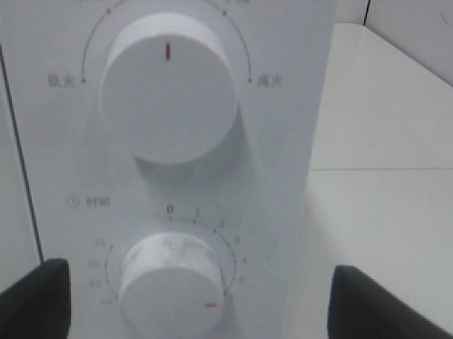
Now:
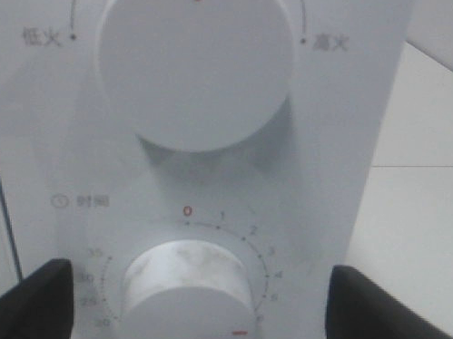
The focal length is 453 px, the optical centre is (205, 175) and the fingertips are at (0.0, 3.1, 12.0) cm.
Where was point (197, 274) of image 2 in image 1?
[177, 258]
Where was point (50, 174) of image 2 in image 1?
[66, 181]
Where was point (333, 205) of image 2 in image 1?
[282, 204]
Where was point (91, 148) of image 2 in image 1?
[96, 161]
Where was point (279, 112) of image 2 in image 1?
[228, 135]
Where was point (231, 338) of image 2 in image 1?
[204, 310]
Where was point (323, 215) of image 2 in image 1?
[275, 212]
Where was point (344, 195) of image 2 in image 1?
[289, 196]
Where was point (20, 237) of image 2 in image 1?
[43, 231]
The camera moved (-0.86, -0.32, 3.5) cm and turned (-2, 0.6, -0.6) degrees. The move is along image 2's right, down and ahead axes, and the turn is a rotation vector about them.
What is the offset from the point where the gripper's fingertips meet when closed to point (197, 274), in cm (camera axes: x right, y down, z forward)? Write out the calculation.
Same point in image 1: (177, 258)
Lens distortion: small
With the camera's turn undone = (177, 258) rotated by (2, -0.6, 0.6) degrees = (172, 241)
Shift in y = 241 - 274 = -33 px
Pixels from centre = 241 - 175 = 66 px
Depth = (focal length × move down - pixels from centre × move ahead) / shift = (453 × (-0.32) - 66 × 3.5) / (-33) = (-144.96 - 231) / (-33) = -375.96 / (-33) = 11.4 cm
Right of the camera = (x - centre x) × depth / focal length = (197 - 205) × 11.4 / 453 = -0.2 cm
Down from the camera = (y - centre y) × depth / focal length = (274 - 175) × 11.4 / 453 = 2.5 cm
From the fingertips = (right, down, depth) - fingertips = (-0.2, 2.5, 11.4) - (0.0, 3.1, 12.0) = (-0.2, -0.6, -0.6) cm
Is that point where the fingertips would close? yes
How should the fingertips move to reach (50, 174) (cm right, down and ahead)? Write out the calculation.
Same point in image 1: (66, 181)
Lens distortion: small
With the camera's turn undone = (66, 181) rotated by (2, -0.6, 0.6) degrees = (61, 164)
Shift in x = 61 - 50 = 11 px
Pixels from centre = 61 - 205 = -144 px
Depth = (focal length × move right - pixels from centre × move ahead) / shift = (453 × (-0.86) - (-144) × 3.5) / 11 = (-389.58 - (-504)) / 11 = 114.42 / 11 = 10.4 cm
Right of the camera = (x - centre x) × depth / focal length = (50 - 205) × 10.4 / 453 = -3.6 cm
Down from the camera = (y - centre y) × depth / focal length = (174 - 175) × 10.4 / 453 = 0.0 cm
From the fingertips = (right, down, depth) - fingertips = (-3.6, 0.0, 10.4) - (0.0, 3.1, 12.0) = (-3.6, -3.1, -1.6) cm
Is that point where the fingertips would close? no
